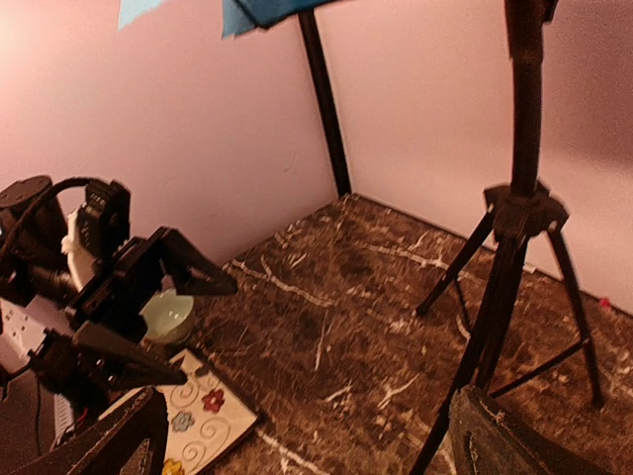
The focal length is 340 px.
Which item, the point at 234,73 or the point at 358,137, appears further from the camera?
the point at 358,137

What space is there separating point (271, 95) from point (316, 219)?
1.024 feet

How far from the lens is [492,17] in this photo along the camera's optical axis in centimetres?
38.0

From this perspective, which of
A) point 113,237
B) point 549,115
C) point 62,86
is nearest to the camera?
point 113,237

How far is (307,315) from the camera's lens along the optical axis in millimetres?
563

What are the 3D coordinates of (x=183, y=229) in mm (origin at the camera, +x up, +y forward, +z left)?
(21, 718, 275)

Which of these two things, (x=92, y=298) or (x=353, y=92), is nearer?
(x=92, y=298)

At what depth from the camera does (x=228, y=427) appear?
39.5 cm

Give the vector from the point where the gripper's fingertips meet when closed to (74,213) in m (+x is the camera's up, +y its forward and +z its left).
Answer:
(0.069, 0.094, 0.154)

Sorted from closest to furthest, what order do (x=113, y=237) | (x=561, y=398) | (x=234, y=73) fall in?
(x=113, y=237) → (x=561, y=398) → (x=234, y=73)

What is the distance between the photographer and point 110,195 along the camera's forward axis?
19.3cm

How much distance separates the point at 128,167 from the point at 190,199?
0.155 meters

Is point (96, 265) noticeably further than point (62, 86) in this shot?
No

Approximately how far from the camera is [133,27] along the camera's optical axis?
50.4 centimetres

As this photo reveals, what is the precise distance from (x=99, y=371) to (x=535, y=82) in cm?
34.0

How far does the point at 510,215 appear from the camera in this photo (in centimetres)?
19.6

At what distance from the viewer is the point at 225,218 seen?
76.6 cm

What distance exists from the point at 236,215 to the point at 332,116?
0.341 metres

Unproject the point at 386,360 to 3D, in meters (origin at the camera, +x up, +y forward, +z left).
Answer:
(-0.172, 0.449, -0.111)

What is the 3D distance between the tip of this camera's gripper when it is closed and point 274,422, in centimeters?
36.9

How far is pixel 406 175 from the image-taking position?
71.2 centimetres

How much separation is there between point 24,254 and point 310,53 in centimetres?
72.7

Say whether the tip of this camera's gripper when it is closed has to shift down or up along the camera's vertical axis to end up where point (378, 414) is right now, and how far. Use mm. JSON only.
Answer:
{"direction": "down", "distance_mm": 171}

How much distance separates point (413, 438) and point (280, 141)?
2.206 feet

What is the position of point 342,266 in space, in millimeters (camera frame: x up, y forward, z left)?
(-54, 647, -68)

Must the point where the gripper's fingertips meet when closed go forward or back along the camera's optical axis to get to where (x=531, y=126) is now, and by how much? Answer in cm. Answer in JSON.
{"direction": "forward", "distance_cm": 7.2}

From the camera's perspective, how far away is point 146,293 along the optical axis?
0.273 m
